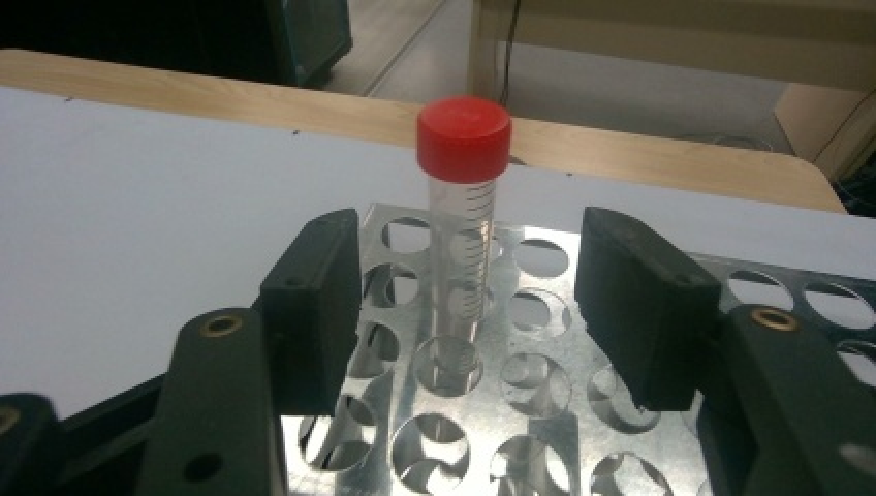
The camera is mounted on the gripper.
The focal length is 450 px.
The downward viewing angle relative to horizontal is 46°.
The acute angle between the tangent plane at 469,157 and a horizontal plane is 76°.
